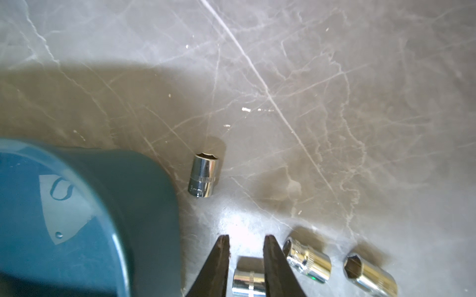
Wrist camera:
Is the neighbour socket at (308, 259) less than 9.7cm from where the fingers end? Answer yes or no. yes
Give me the in-plane correction for aiming the gripper at the set-down socket at (248, 280). I need it in cm. Number only. Count right and up as positive. (0.5, -5.0)
How far does the hand have to reach forward to get level with the set-down socket at (248, 280)? I need it in cm. Number only. 0.8
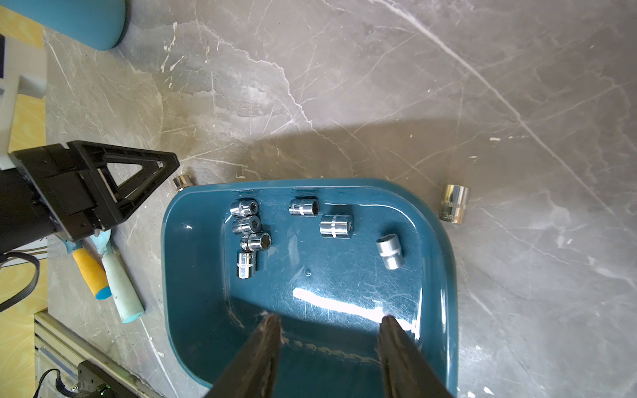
Is the storage box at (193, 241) less than 42cm from where the fingers end? Answer yes or no. yes
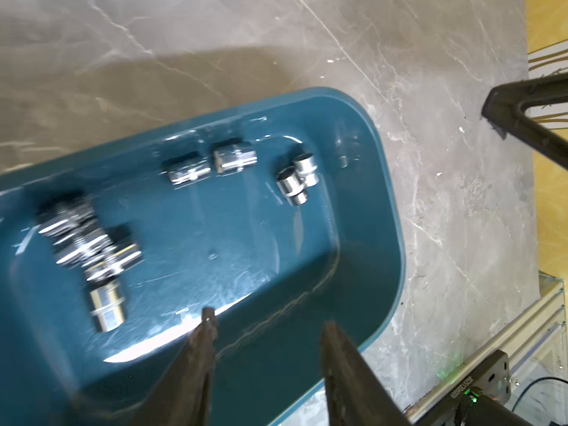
Is the lone socket at (108, 305) less than 6cm from where the fingers end? Answer yes or no. no
